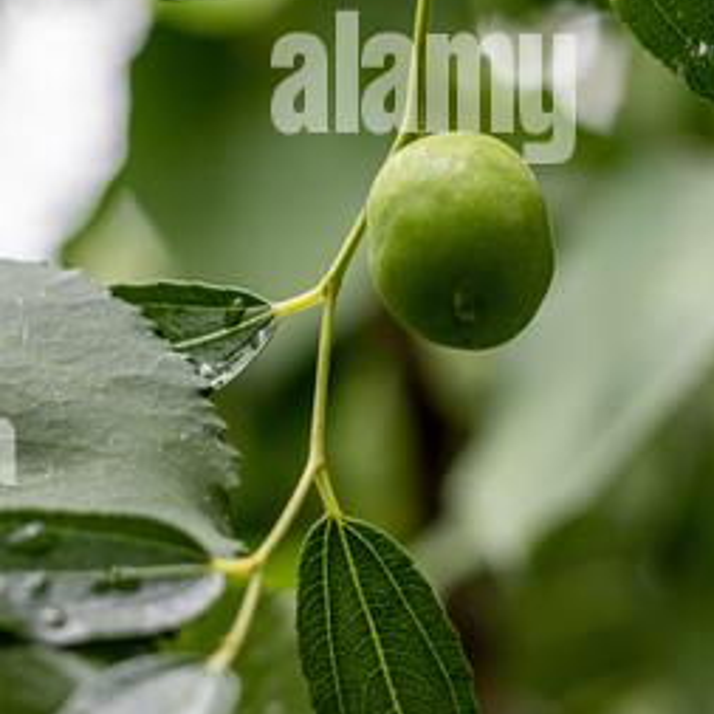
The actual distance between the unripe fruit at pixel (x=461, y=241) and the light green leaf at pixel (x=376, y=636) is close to 4 cm.
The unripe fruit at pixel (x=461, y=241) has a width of 2 cm.
